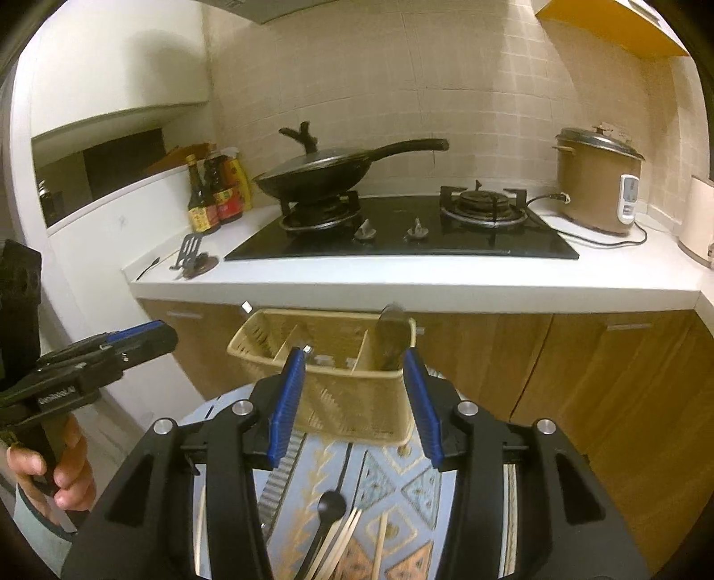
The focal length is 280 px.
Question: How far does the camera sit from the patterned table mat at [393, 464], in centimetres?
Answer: Maybe 27.0cm.

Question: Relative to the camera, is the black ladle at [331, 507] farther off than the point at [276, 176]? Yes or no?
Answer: No.

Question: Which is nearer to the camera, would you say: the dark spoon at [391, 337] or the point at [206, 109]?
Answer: the dark spoon at [391, 337]

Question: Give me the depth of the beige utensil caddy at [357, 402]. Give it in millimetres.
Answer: Close to 246mm.

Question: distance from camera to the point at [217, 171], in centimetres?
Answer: I'd estimate 80.3cm.

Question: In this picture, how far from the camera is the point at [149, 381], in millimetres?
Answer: About 644mm.

